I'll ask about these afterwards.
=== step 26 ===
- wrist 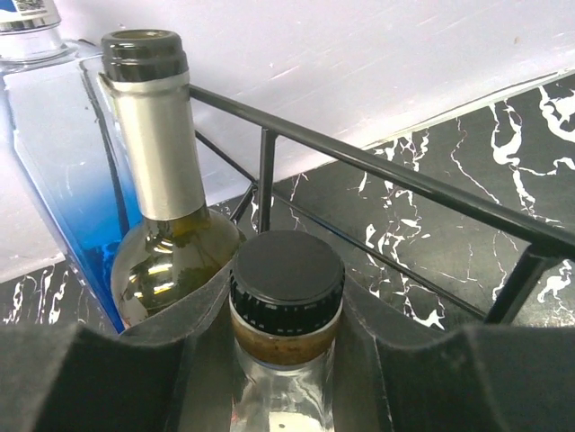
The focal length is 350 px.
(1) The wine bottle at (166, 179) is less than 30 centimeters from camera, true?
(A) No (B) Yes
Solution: B
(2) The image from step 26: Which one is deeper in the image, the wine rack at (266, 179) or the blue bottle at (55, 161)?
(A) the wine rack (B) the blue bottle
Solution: B
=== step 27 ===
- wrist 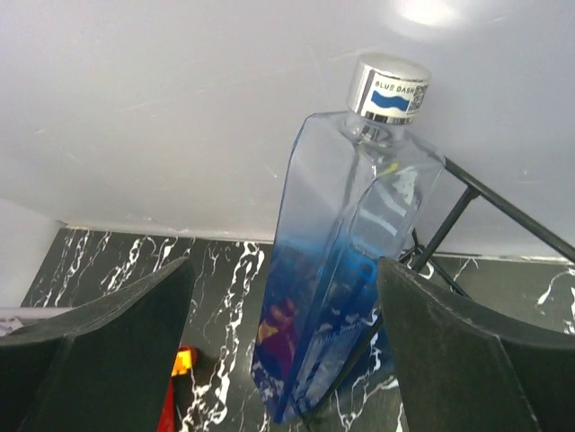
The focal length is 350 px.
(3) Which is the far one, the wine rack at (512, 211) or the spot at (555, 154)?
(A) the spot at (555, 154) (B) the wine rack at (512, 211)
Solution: A
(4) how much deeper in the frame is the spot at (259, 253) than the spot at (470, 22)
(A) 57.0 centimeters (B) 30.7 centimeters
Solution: B
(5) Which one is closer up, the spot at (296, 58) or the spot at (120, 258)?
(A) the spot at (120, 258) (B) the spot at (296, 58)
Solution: B
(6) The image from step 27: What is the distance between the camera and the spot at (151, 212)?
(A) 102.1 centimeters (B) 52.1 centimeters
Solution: B
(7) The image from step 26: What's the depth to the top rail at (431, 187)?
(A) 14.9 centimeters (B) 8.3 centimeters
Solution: B
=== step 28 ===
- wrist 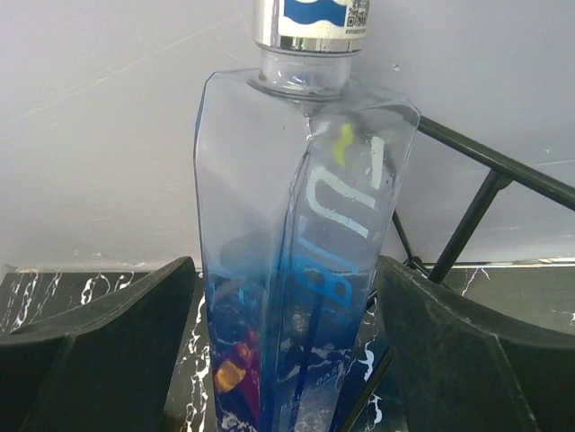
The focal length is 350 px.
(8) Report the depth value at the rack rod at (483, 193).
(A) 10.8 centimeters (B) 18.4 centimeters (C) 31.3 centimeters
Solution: A
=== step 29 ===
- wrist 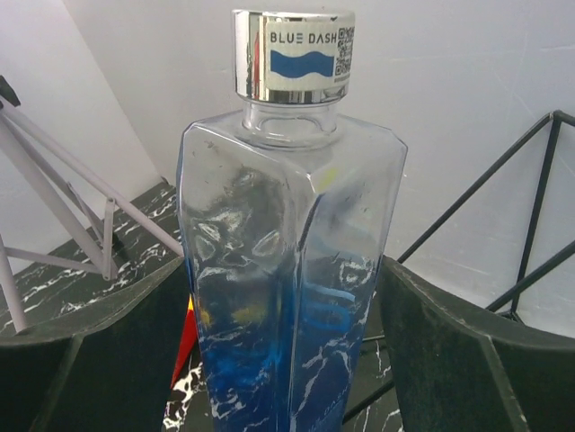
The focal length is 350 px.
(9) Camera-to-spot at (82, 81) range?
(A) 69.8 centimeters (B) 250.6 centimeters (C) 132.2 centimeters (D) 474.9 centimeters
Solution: A
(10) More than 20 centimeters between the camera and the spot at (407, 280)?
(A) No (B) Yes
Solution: A
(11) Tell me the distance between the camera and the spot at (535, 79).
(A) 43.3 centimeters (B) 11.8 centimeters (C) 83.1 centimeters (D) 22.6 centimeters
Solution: D
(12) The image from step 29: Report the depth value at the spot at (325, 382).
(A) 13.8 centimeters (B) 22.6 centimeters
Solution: A
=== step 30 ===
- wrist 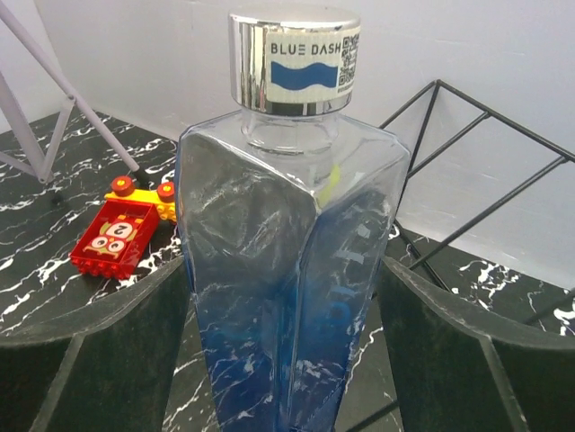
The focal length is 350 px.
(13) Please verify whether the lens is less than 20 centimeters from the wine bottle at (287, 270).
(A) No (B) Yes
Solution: B
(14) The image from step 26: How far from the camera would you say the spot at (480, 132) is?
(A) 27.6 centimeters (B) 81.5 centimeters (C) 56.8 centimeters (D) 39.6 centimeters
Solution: A
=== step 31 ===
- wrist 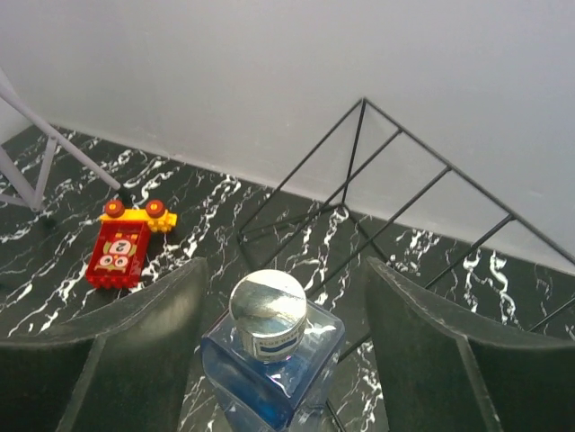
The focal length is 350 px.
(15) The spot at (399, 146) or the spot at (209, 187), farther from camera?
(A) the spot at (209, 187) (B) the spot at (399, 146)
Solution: A
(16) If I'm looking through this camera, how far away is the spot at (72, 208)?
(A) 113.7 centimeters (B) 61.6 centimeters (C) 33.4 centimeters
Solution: B
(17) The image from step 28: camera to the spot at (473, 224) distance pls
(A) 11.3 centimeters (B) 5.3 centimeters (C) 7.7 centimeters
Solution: A
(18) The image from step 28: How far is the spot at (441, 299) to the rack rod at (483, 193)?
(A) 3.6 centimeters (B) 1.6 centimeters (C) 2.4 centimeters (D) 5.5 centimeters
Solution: A
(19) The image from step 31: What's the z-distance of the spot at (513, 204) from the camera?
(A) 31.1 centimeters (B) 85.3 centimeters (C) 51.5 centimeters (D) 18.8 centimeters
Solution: C
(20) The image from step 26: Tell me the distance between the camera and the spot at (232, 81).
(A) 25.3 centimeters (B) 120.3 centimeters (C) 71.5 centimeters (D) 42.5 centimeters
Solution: A
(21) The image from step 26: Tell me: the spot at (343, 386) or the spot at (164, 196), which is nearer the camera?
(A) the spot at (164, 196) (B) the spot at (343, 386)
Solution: B
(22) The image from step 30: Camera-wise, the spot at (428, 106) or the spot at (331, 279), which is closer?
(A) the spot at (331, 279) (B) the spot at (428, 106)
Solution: A
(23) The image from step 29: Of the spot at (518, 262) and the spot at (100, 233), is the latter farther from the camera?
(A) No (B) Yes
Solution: B
